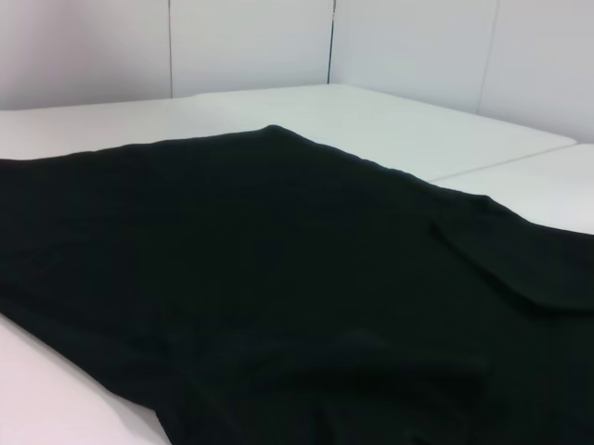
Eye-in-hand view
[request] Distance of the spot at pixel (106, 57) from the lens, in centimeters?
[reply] 98.6 cm
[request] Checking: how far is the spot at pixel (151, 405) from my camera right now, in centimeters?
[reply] 31.0 cm
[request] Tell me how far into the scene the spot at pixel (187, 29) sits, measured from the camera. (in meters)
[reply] 1.065 m
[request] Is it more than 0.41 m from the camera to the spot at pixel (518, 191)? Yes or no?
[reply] Yes
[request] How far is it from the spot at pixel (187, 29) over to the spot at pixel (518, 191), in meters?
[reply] 0.685 m
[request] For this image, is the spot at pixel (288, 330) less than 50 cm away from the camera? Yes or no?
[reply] Yes
